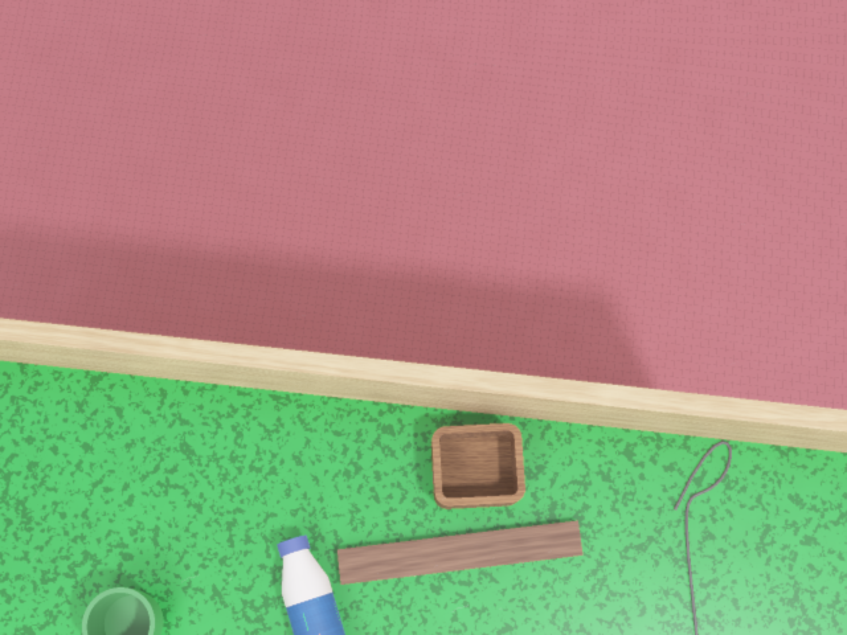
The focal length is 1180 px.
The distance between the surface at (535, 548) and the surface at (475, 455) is 10.8 cm.
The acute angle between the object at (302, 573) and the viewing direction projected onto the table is 21°.
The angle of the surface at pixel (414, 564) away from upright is 90°.
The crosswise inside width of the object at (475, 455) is 6.2 cm.
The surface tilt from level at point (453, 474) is 0°.
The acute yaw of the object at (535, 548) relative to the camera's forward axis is 80°.
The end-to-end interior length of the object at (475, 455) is 7.3 cm.
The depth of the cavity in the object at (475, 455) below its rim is 4.4 cm.
